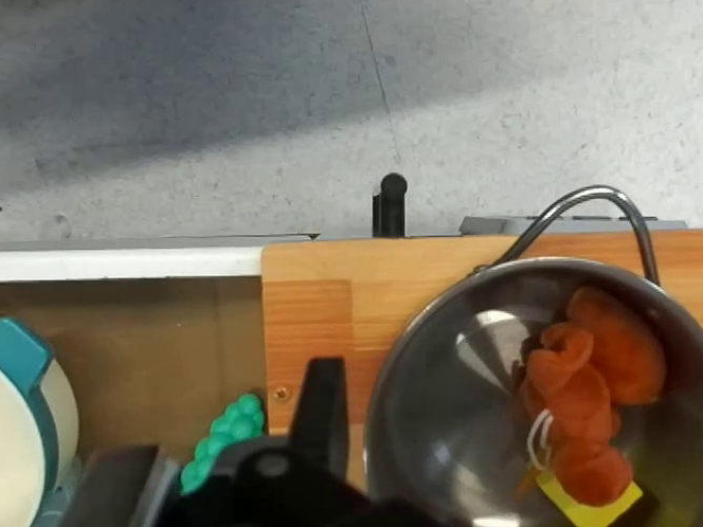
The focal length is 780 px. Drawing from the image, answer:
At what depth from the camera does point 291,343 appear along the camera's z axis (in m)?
0.33

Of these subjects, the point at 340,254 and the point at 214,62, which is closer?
the point at 340,254

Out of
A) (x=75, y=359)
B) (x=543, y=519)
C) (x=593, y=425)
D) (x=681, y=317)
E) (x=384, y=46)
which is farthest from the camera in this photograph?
(x=384, y=46)

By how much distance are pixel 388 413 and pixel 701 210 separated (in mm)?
711

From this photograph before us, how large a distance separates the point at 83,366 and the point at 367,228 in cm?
50.8

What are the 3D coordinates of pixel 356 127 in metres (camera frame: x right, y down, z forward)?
(0.007, -0.153, 0.890)

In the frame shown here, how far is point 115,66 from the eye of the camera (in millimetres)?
893

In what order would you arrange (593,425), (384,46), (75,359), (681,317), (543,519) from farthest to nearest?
(384,46)
(75,359)
(543,519)
(593,425)
(681,317)

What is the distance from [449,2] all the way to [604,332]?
66.8 cm

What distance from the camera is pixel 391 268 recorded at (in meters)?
0.33

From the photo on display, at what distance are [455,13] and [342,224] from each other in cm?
26.9

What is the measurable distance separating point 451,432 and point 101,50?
71.2 centimetres

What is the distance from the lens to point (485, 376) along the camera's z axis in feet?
1.07

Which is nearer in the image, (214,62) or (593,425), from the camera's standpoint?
(593,425)

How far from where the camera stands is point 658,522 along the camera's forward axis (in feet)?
0.93

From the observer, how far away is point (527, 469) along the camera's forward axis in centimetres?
32.0

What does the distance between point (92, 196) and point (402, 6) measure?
0.40 meters

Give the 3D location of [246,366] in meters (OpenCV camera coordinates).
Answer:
(-0.056, 0.056, 0.422)

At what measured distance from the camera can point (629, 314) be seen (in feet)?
0.94

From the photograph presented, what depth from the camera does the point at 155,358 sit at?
0.42m

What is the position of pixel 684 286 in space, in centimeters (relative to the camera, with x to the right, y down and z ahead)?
(14.3, 1.0, 32.0)

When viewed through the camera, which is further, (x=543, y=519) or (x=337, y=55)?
(x=337, y=55)

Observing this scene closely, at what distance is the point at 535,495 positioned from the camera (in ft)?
1.03
